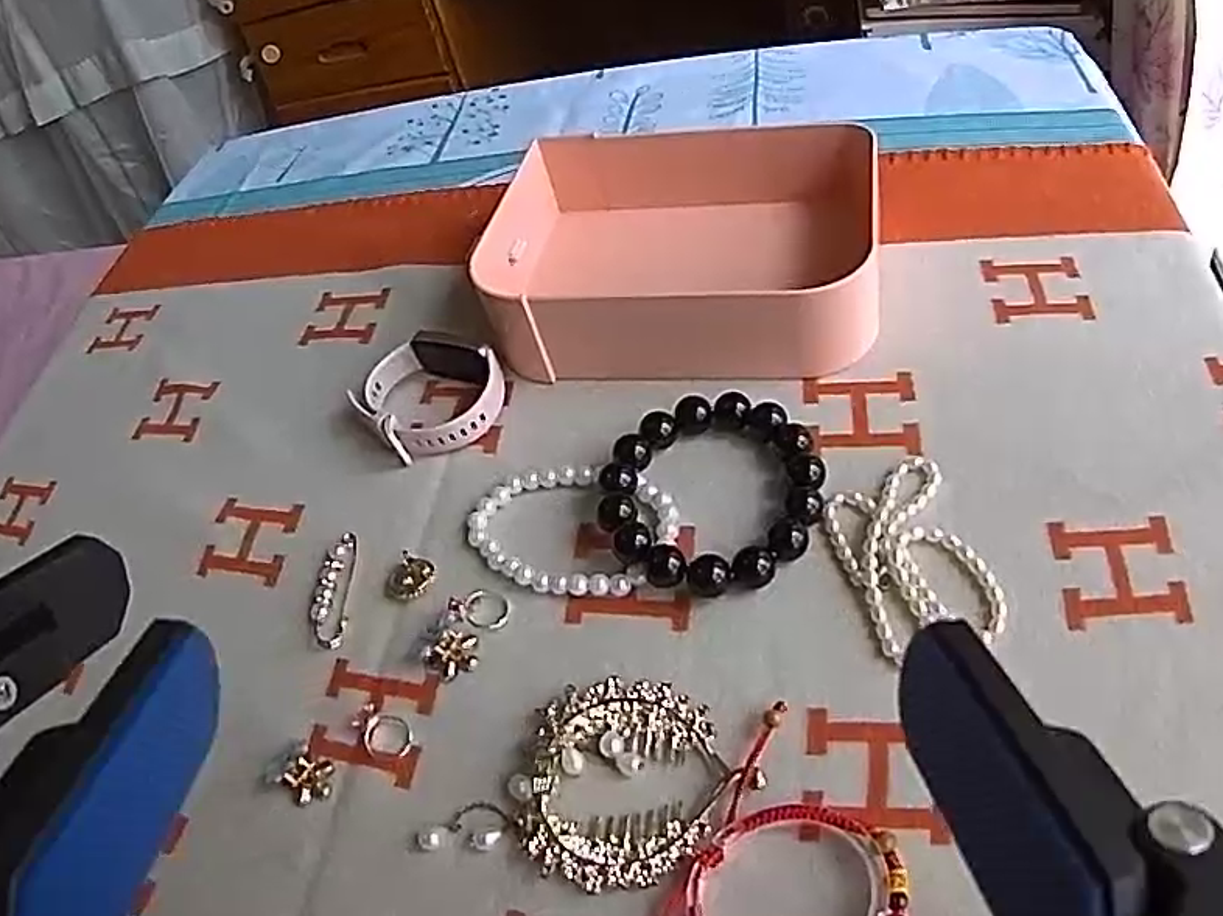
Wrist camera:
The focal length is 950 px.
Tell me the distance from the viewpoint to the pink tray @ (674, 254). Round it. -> I'd estimate 47 centimetres.
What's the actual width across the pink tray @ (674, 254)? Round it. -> Looks like 19 centimetres.
